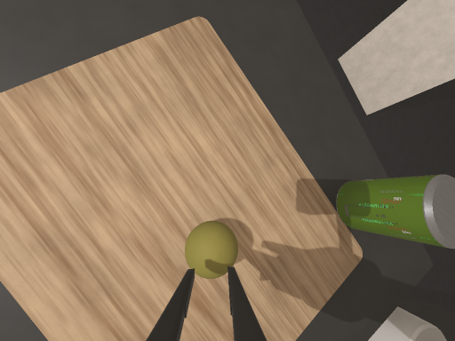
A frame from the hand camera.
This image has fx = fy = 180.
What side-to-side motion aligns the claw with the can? right 20.0 cm
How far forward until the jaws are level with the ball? about 2.4 cm
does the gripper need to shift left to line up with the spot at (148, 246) yep
